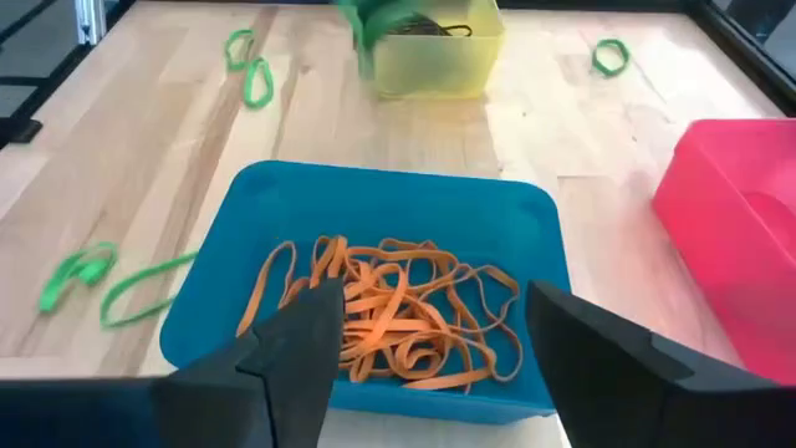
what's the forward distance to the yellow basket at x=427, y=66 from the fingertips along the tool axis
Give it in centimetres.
about 29.6 centimetres

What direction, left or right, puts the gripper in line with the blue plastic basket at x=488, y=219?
right

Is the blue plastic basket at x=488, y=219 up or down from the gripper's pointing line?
down

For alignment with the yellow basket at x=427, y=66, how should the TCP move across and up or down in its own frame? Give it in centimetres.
1.3 centimetres right / 6.3 centimetres up

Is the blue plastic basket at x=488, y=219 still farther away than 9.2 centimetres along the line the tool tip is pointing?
yes

